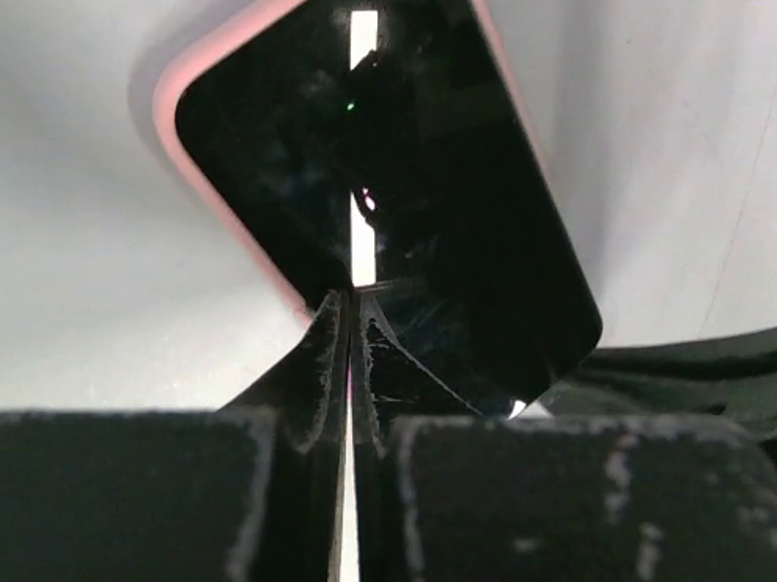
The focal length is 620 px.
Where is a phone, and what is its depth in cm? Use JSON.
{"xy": [346, 121], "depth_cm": 13.8}
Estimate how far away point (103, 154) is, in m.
0.125
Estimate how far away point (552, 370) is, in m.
0.202
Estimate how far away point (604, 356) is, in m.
0.197
